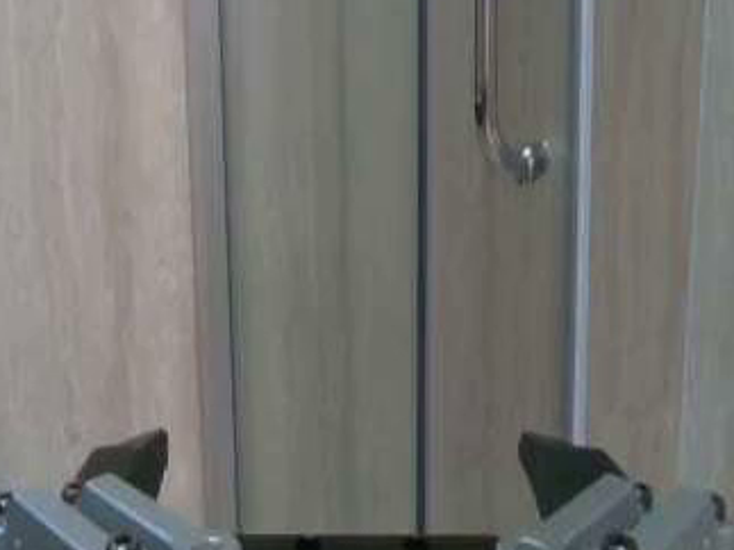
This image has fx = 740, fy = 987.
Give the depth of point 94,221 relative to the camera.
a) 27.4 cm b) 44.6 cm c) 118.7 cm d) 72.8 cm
d) 72.8 cm
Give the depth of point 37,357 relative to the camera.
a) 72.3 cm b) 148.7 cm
a) 72.3 cm
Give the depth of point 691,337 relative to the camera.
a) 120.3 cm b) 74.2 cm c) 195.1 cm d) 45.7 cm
a) 120.3 cm
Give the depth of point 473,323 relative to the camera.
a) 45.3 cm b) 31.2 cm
a) 45.3 cm
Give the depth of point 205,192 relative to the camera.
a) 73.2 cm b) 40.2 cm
a) 73.2 cm
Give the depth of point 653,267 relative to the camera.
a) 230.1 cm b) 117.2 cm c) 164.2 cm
b) 117.2 cm
